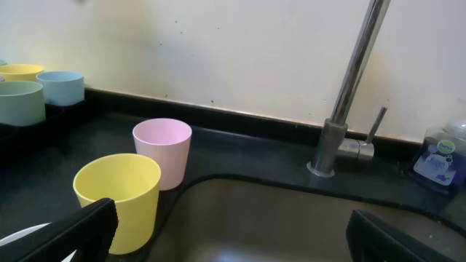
**Because of the pink cup seen at <161, 134>, which side of the frame is the safe lane, left or right?**
right

**If my eyes are on the pink cup seen at <161, 134> and I'm where the camera is, should I glance right or left to spot the faucet?**
right

**If the robot finishes with the faucet and moves on to the yellow cup seen at <120, 177>, is its sideways motion in the image to the right or left?**
left

**If you ran a tape measure from the lens to each object, which of the yellow cup seen at <120, 177> or the faucet would give the smaller reading?**
the yellow cup

**Hit the yellow cup seen at <120, 177> from its left side, as seen in the image: would it move toward the picture's middle?**
yes

